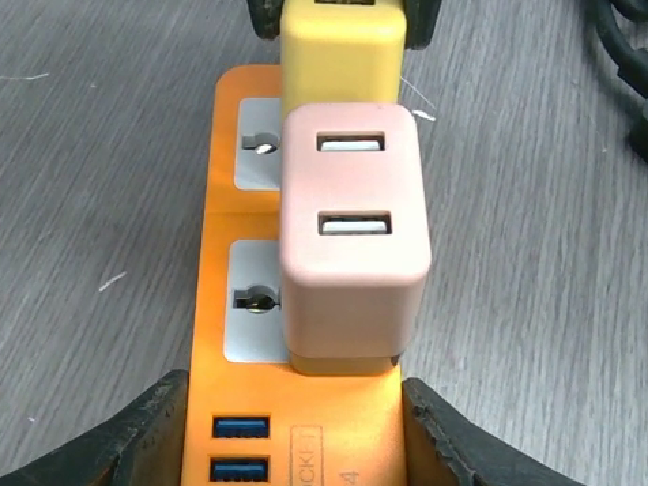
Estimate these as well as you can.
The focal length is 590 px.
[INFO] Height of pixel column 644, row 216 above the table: 0.0 centimetres
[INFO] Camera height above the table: 16.3 centimetres
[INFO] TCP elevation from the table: 1.9 centimetres
